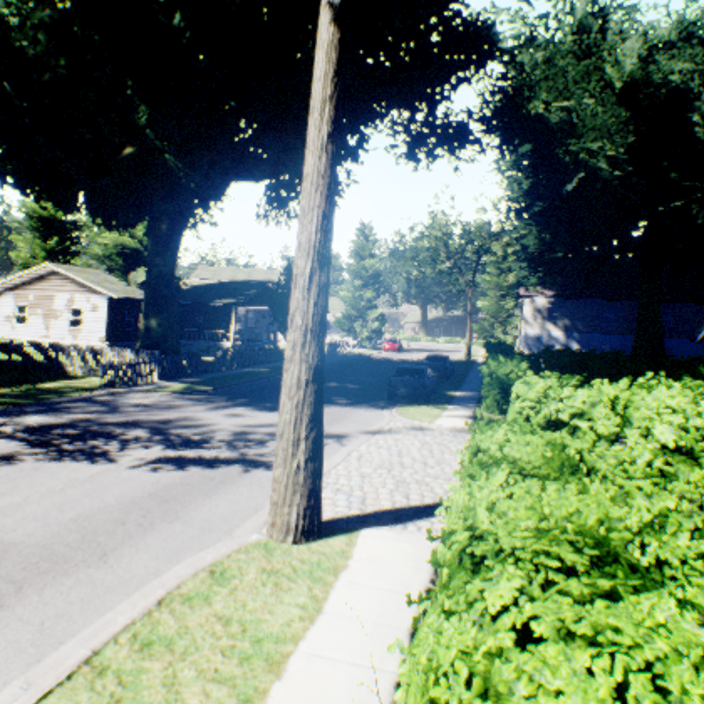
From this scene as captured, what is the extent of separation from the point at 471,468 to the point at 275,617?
296 centimetres

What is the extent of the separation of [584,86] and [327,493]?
97.7 feet

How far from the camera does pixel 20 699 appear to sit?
17.2 feet

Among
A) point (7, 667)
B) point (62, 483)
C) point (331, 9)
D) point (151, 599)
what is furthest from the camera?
point (62, 483)

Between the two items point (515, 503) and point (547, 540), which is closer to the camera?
point (547, 540)

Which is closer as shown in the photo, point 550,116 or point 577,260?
point 550,116

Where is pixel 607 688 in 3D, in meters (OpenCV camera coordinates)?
(1.02, 1.32, 2.34)

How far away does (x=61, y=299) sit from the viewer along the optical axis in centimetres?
3941

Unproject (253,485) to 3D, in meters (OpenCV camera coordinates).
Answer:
(-2.13, 2.79, 11.94)

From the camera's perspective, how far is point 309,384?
886 centimetres

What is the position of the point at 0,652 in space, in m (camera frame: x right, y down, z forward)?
(-3.73, 3.14, 6.04)

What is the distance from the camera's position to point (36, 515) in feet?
31.7

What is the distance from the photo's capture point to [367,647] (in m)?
6.37

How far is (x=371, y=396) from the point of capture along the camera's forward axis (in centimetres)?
2666

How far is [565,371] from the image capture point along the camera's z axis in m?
41.4

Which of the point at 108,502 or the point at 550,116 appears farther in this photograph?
the point at 550,116

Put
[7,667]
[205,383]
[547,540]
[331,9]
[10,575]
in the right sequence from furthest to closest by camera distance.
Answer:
[205,383]
[331,9]
[10,575]
[7,667]
[547,540]

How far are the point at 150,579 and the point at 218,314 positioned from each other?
47987mm

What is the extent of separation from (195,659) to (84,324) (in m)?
37.9

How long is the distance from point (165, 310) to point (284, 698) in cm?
2581

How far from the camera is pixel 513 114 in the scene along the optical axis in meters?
31.8

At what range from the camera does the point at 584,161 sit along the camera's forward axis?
29.5 metres

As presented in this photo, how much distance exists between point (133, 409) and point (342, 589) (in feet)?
47.1
